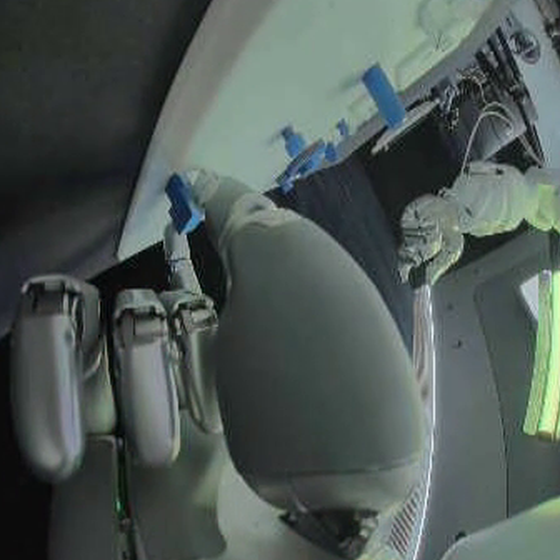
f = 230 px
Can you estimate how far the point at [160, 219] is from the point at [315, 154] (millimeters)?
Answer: 202
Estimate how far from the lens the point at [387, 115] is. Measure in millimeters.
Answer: 127
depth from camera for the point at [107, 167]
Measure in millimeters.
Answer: 71
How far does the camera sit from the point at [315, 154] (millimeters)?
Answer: 268
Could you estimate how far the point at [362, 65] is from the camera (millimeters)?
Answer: 111
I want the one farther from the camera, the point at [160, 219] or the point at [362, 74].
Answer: point at [160, 219]
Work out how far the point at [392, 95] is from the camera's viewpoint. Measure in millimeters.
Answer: 122
